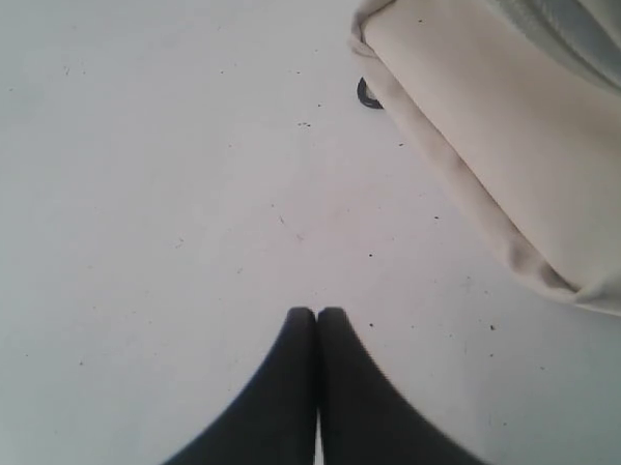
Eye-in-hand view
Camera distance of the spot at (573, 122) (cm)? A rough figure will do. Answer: Roughly 24cm.
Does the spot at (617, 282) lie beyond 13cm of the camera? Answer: yes
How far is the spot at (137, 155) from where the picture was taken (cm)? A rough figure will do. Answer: Depth: 34cm.
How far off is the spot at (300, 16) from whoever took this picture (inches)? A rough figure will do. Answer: It's about 14in away.
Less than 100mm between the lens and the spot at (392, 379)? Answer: no
